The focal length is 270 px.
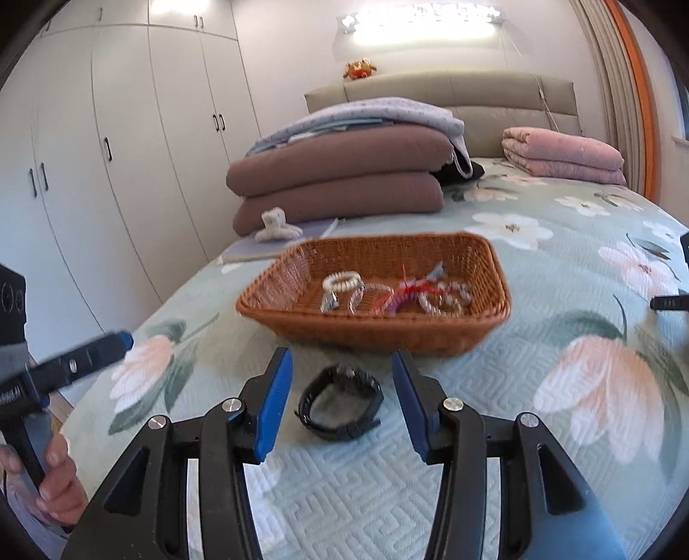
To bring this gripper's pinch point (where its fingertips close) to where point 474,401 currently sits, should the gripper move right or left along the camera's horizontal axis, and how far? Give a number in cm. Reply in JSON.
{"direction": "right", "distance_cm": 11.2}

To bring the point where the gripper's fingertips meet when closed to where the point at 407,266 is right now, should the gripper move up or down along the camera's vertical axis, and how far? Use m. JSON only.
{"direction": "up", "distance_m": 0.065}

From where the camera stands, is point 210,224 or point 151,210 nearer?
point 151,210

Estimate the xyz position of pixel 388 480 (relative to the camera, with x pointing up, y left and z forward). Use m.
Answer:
(-0.143, -0.033, 0.155)

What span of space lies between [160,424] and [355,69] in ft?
6.475

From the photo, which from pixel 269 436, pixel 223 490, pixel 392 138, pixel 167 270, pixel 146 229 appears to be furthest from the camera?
pixel 167 270

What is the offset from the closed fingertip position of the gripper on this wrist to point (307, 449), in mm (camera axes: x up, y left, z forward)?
(-100, 31, 61)

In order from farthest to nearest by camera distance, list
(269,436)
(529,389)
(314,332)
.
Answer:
(314,332)
(529,389)
(269,436)

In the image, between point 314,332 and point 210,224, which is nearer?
point 314,332

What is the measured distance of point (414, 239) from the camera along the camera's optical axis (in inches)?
13.91

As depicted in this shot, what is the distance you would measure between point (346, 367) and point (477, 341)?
0.123 m

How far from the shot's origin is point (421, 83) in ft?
4.010

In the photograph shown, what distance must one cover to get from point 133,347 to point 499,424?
546 millimetres

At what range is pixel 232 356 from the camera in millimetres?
311

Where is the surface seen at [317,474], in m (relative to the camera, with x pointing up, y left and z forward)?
(-0.148, 0.020, 0.169)

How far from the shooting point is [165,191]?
3.593 feet

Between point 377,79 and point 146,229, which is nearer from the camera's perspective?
point 146,229

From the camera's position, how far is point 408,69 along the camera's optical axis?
1.303m

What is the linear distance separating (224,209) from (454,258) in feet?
5.165

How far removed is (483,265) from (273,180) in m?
0.593

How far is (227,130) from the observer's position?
1.485 m

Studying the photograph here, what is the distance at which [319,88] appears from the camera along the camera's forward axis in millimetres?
1428

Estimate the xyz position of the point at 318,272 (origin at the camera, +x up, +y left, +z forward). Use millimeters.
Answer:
(22, 39, 416)

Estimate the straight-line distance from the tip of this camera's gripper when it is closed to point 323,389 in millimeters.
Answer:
110

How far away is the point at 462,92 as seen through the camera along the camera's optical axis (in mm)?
1173

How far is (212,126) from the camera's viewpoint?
134.6 cm

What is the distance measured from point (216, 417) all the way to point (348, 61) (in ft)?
6.891
